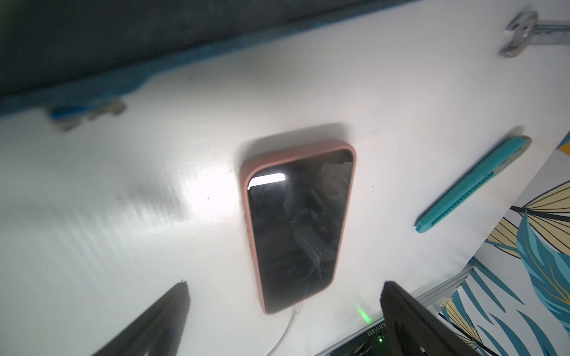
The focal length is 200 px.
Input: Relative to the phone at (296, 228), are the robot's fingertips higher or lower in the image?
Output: lower
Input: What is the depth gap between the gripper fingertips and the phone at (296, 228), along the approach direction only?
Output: about 4.4 cm
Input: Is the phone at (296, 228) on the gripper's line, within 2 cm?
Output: yes
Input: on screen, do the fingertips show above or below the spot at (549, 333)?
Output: above
